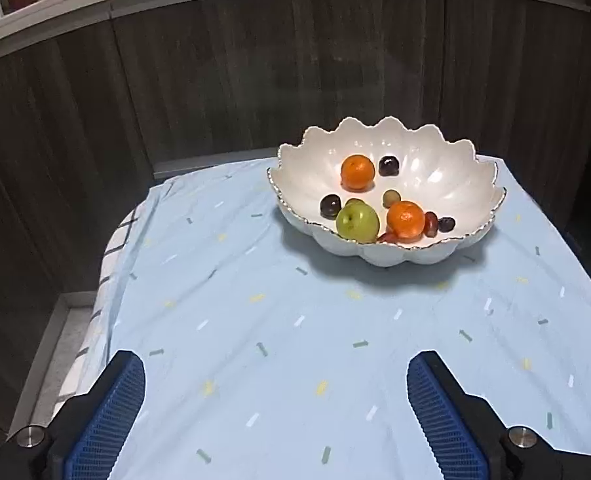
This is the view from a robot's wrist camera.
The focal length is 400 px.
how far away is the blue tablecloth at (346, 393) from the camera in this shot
about 31.6 cm
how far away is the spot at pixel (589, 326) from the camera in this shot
about 32.7 cm
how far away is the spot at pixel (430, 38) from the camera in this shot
about 63.7 cm
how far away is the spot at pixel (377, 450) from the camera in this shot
about 27.2 cm
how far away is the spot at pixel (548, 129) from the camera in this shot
about 75.2 cm
